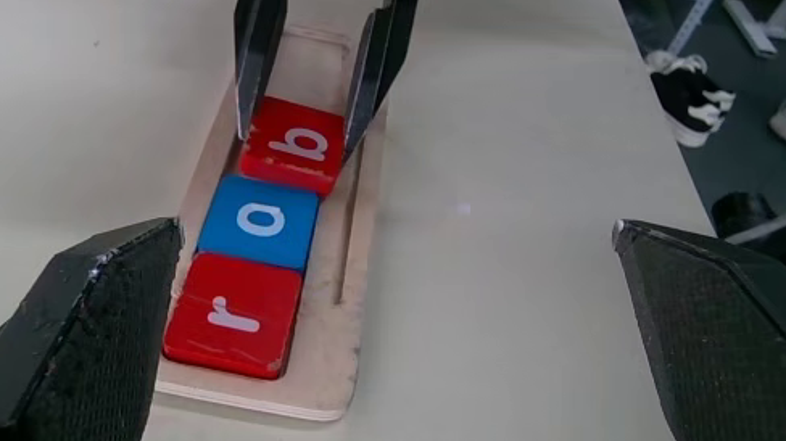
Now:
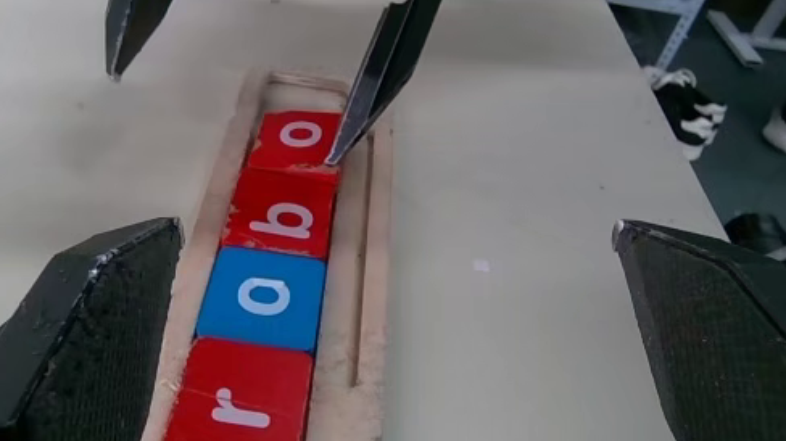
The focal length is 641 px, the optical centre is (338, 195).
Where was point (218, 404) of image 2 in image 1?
[214, 309]
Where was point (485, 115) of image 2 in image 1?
[480, 73]
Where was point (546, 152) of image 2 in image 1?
[535, 110]
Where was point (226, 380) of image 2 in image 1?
[222, 290]
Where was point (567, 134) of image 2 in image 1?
[557, 95]
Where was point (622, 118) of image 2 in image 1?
[612, 84]
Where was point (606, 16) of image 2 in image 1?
out of view
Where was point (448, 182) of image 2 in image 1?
[439, 133]
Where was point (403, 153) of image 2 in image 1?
[399, 104]
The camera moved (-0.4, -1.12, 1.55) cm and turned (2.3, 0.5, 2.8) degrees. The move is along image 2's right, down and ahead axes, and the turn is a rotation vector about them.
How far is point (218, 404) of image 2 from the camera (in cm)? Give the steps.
Match in image 1: (214, 309)
Lens distortion: small
Without the rotation = (214, 309) rotated by (-2.3, -0.5, -2.8) degrees = (214, 342)
Disparity in y = 342 − 404 = -62 px
Pixels from centre = 342 − 195 = 147 px
Depth = (focal length × move down − pixels from centre × move ahead) / disparity = (641 × (-1.12) − 147 × 1.55) / (-62) = (-717.92 − 227.85) / (-62) = -945.77 / (-62) = 15.3 cm
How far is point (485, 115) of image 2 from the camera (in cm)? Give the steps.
Match in image 1: (480, 73)
Lens distortion: small
Without the rotation = (480, 73) rotated by (-2.3, -0.5, -2.8) degrees = (468, 93)
Disparity in y = 93 − 115 = -22 px
Pixels from centre = 93 − 195 = -102 px
Depth = (focal length × move down − pixels from centre × move ahead) / disparity = (641 × (-1.12) − (-102) × 1.55) / (-22) = (-717.92 − (-158.1)) / (-22) = -559.82 / (-22) = 25.4 cm
